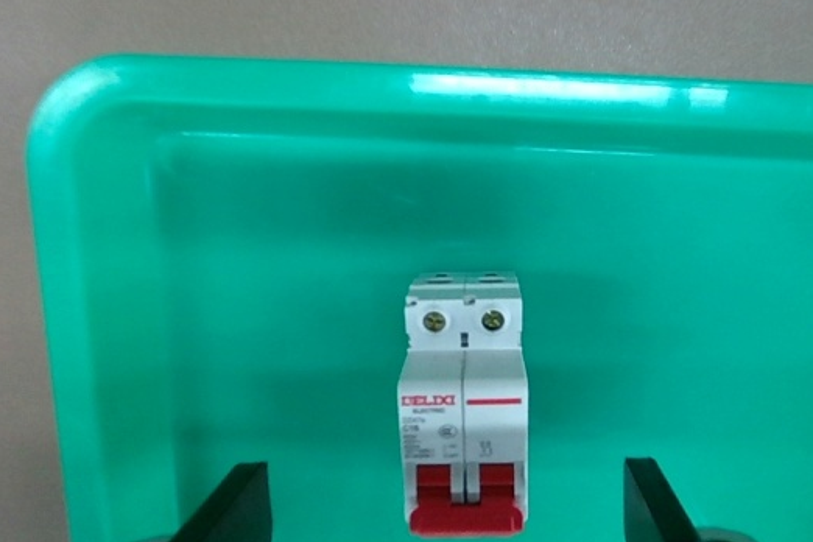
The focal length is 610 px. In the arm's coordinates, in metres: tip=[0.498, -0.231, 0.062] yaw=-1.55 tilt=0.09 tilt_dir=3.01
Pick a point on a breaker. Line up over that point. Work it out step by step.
Breaker: at (463, 380)
Where the gripper would land: (447, 465)
Offset right in the picture: about 0.004 m
Offset up in the picture: about 0.023 m
Picture right, in the arm's axes = (cos(yaw), sin(yaw)) = (cos(-1.55), sin(-1.55)) = (0.021, -1.000)
Picture up, in the arm's axes = (-sin(yaw), cos(yaw)) = (1.000, 0.021)
Move = offset right * picture right + offset up * picture up = 0.004 * (0.021, -1.000) + 0.023 * (1.000, 0.021) = (0.023, -0.004) m
Goal = tip + move = (0.498, -0.231) + (0.023, -0.004) = (0.521, -0.235) m
Length of the move = sqrt(0.023^2 + (-0.004)^2) = 0.023 m
Lined up to begin with (within 0.02 m)? 0.023 >= 0.02, so no
